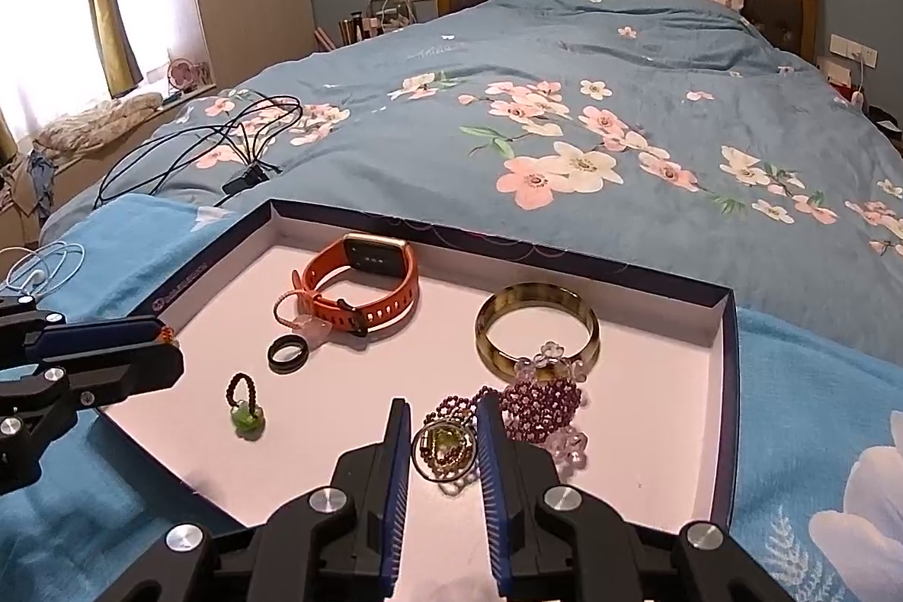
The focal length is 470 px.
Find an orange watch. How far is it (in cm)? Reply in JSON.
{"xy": [368, 253], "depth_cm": 27.2}
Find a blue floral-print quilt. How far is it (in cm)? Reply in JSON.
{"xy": [626, 129], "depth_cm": 65.0}
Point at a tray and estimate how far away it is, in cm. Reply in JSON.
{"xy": [660, 414], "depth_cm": 18.9}
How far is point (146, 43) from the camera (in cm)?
191.2
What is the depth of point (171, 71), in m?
2.044
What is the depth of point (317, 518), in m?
0.074
